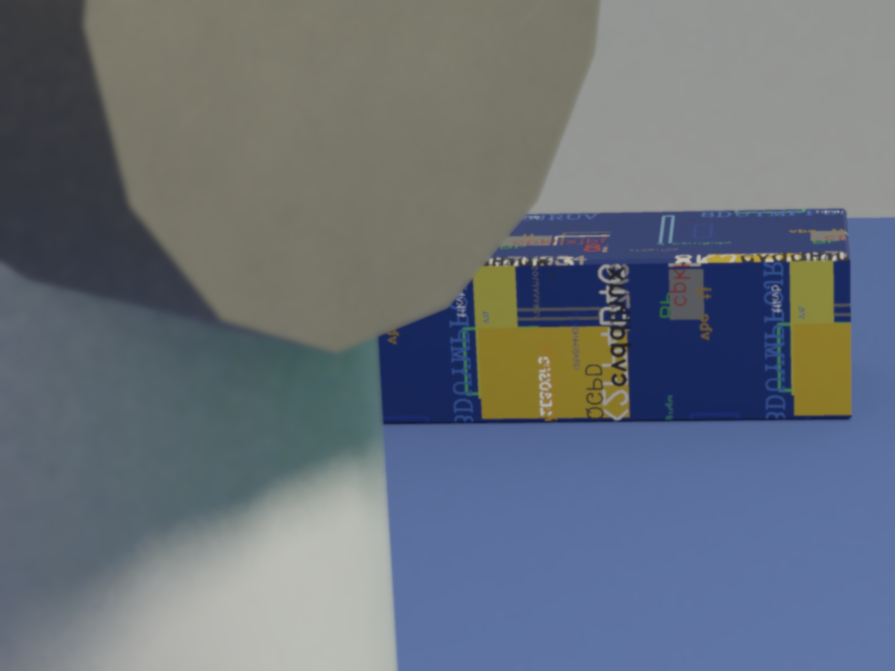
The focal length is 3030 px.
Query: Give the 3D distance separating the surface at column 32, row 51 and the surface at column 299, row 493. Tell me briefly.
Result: 0.075 meters
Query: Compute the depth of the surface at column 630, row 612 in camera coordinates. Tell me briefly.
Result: Somewhere near 0.560 meters.
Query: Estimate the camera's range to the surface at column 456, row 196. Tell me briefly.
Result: About 0.349 meters from the camera.
